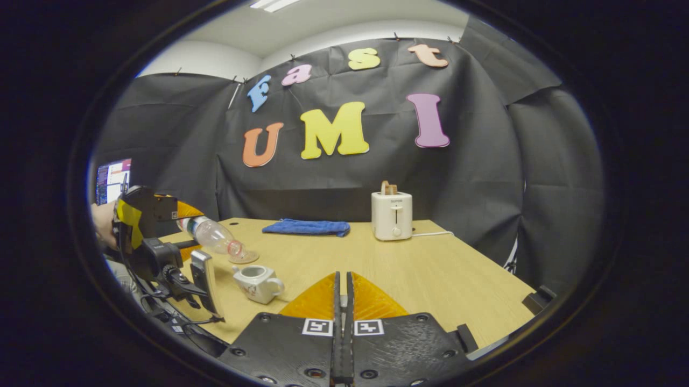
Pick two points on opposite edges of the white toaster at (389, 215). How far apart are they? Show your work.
Physical span ≈ 13.2 cm
Edge pixels: (371, 215), (412, 215)
Apparent span = 412 - 371 = 41 px
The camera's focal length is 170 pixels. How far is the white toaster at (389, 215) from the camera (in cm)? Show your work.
Distance = focal length × physical span / apparent span = 170 × 13.2 / 41 = 54.7 cm
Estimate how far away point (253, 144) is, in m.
0.955
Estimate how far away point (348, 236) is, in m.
0.616
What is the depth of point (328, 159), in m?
0.809
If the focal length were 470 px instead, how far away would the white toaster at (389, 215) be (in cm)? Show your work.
Distance = focal length × physical span / apparent span = 470 × 13.2 / 41 = 151.3 cm
